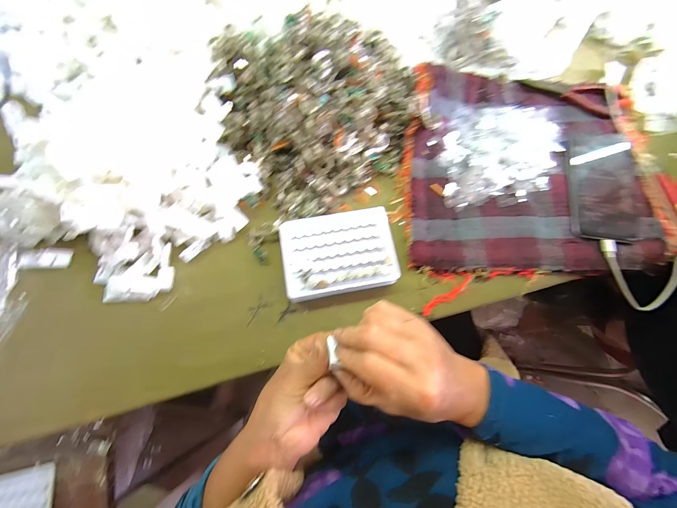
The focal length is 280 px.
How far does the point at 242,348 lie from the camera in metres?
0.331

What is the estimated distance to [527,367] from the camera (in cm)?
107.3

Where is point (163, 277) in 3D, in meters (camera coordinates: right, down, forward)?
(-0.216, 0.029, 0.350)

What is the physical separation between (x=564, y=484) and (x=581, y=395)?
42.94 inches

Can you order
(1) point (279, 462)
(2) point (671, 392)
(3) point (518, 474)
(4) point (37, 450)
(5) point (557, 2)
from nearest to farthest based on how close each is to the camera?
(3) point (518, 474), (1) point (279, 462), (4) point (37, 450), (5) point (557, 2), (2) point (671, 392)

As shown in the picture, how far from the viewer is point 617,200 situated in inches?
14.20

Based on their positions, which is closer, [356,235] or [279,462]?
[279,462]

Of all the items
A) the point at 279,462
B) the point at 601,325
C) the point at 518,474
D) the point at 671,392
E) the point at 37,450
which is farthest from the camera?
the point at 601,325

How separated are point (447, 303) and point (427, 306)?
29mm

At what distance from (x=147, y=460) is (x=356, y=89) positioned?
122.1 cm

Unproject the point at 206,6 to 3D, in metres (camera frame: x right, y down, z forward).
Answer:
(-0.207, -0.388, 0.446)

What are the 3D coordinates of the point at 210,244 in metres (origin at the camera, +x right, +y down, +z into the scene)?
(-0.168, -0.013, 0.372)

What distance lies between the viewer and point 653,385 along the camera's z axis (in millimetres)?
547

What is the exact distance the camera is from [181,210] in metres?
0.349

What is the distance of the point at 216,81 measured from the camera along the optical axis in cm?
38.7

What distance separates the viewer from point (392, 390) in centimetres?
19.4

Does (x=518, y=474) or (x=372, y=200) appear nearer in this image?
(x=518, y=474)

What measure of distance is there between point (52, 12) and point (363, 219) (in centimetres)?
56.4

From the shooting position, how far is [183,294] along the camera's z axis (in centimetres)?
35.3

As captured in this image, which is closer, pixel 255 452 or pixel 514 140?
pixel 255 452

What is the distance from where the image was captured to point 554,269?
35.5 centimetres

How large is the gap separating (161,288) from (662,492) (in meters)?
0.512

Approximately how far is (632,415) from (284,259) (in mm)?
1276
